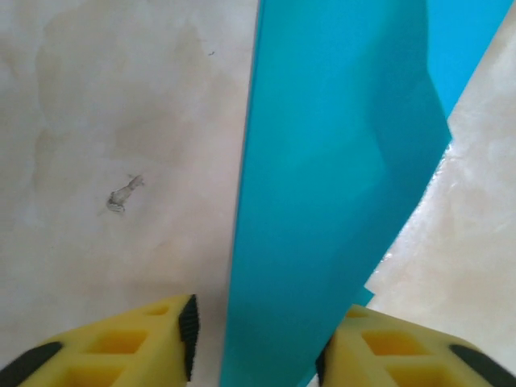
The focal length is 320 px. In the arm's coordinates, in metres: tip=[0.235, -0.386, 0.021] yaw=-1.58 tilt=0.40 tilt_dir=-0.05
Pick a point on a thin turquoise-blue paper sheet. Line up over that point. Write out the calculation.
Thin turquoise-blue paper sheet: pixel (348, 135)
Going straight down, the gripper lands at: (255, 311)
Offset right in the picture ≈ 0.025 m
Offset up in the picture ≈ 0.051 m
Picture right, in the arm's axes = (cos(yaw), sin(yaw)) = (cos(-1.58), sin(-1.58)) = (-0.009, -1.000)
Picture up, in the arm's axes = (-sin(yaw), cos(yaw)) = (1.000, -0.009)
Move = offset right × picture right + offset up × picture up = 0.025 × (-0.009, -1.000) + 0.051 × (1.000, -0.009) = (0.051, -0.025) m
Goal = tip + move = (0.235, -0.386) + (0.051, -0.025) = (0.286, -0.411) m
Length of the move = √(0.051² + (-0.025)²) = 0.057 m
Already lined up (within 0.02 m)? 0.057 ≥ 0.02, so no
